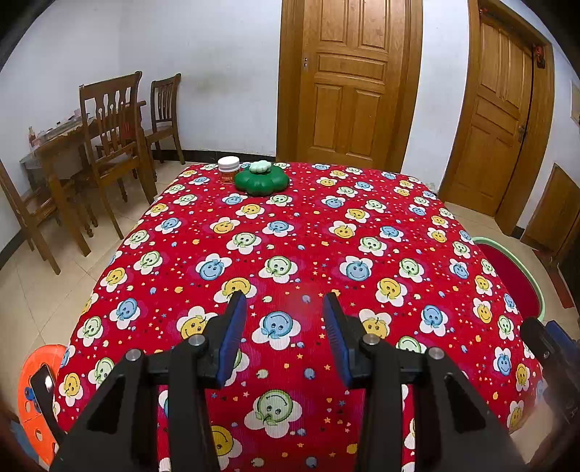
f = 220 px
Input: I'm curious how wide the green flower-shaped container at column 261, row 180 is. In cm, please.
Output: 9.2
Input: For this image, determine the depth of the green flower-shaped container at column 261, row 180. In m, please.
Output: 0.359
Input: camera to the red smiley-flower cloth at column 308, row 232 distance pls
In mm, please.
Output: 288
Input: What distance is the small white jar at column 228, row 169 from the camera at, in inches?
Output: 14.9
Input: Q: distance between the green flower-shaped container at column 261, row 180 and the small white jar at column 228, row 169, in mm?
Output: 71
